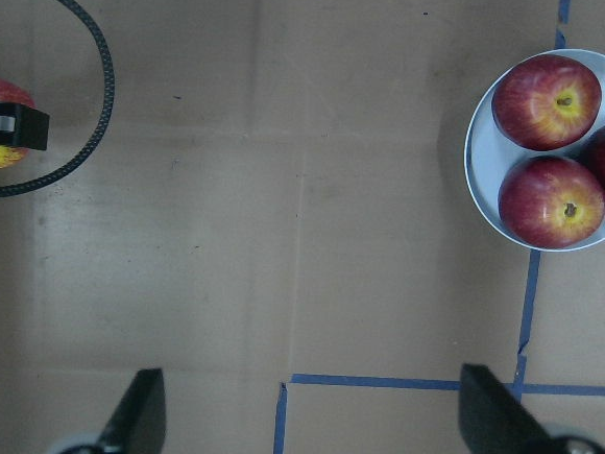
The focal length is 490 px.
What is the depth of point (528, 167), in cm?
41.7
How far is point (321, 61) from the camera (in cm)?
44.6
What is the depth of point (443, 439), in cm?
49.2
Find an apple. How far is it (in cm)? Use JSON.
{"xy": [546, 103], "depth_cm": 38.2}
